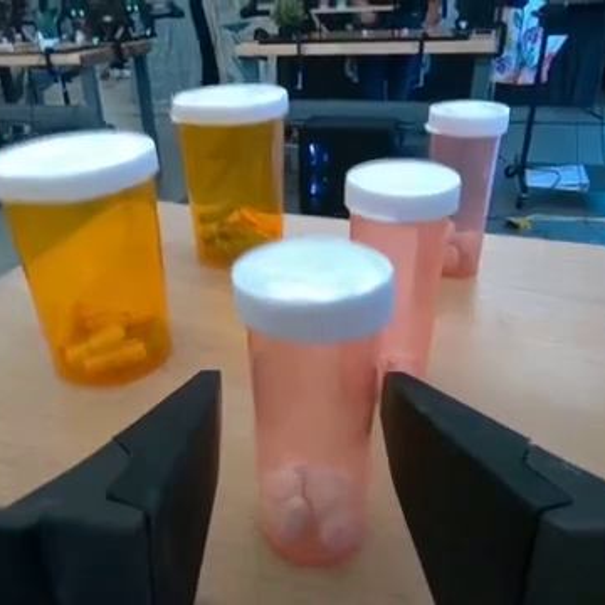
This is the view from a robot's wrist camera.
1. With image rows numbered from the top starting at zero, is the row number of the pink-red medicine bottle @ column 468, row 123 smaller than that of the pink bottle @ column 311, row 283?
Yes
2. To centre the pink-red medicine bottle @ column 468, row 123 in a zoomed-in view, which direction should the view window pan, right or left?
Right
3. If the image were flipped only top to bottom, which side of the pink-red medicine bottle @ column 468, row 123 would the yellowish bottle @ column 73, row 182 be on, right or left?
Left
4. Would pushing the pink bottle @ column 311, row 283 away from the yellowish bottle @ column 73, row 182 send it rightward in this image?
Yes
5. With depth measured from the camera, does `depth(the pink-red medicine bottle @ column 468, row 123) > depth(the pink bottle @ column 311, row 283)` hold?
Yes
